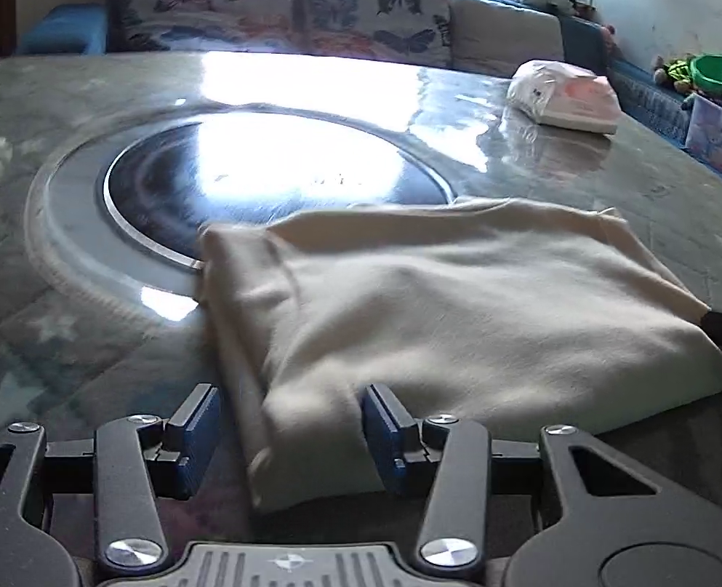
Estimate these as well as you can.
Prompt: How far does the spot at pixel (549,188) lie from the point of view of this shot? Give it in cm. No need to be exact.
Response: roughly 42 centimeters

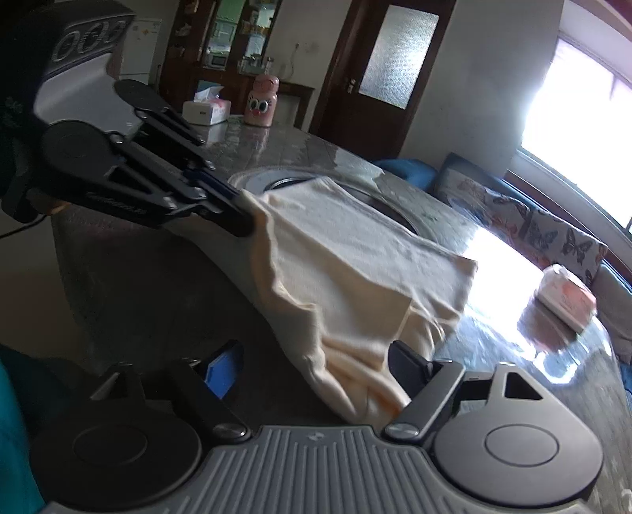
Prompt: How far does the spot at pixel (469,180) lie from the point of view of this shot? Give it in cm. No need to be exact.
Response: roughly 162 centimeters

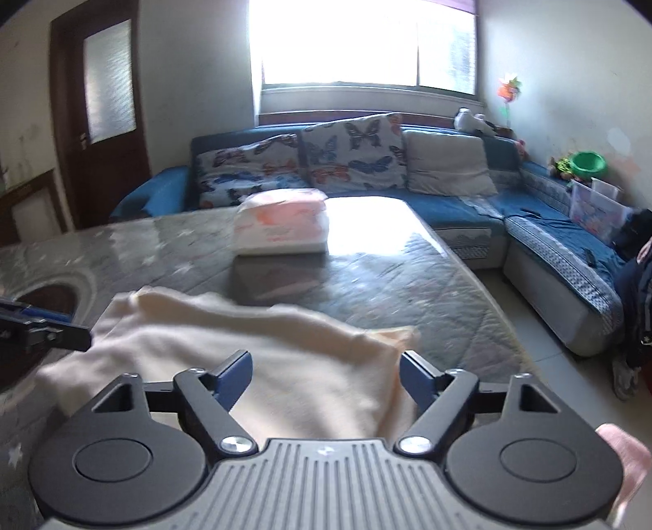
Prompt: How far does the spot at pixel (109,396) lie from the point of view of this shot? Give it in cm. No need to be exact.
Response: roughly 6 centimeters

